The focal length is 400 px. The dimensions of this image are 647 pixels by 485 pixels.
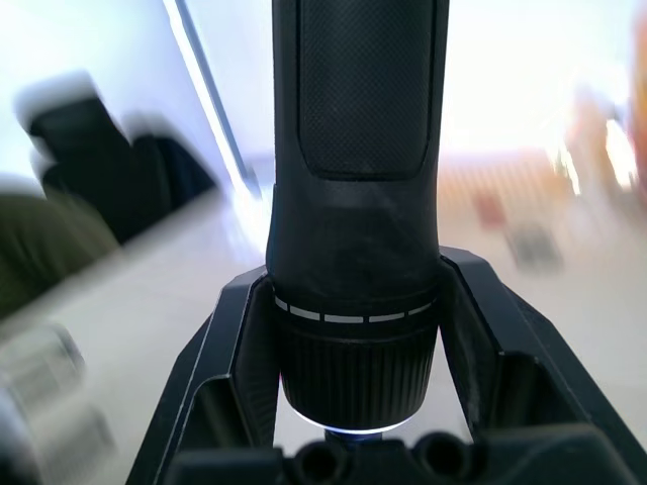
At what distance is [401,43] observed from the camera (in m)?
0.066

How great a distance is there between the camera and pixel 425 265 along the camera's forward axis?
0.078m

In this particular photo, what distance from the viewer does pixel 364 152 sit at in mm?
70

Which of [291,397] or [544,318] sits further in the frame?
[291,397]

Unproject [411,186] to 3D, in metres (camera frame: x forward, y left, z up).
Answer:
(0.073, -0.016, 0.010)

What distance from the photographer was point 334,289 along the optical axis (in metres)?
0.075

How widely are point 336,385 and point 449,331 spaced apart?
1.01 inches

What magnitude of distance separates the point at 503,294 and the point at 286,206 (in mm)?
43

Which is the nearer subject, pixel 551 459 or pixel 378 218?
pixel 551 459

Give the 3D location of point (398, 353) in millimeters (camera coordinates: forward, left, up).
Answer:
(80, -15, -23)

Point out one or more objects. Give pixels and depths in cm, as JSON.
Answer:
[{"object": "screwdriver", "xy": [354, 182], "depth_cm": 7.1}]

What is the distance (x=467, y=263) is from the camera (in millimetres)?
78

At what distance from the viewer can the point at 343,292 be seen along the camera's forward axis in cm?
7.5

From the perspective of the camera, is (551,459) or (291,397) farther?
(291,397)

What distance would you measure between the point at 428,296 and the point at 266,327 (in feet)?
0.109

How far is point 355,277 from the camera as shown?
7.5cm

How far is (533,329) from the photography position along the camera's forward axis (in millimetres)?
64
